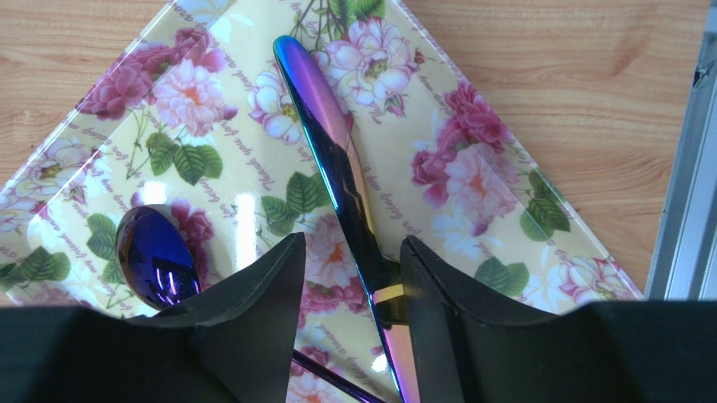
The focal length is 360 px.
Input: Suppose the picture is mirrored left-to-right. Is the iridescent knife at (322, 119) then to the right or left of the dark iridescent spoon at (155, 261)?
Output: left
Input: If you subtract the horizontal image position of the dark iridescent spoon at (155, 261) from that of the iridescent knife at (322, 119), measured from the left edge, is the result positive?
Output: yes
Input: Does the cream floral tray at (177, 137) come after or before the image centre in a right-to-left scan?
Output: after
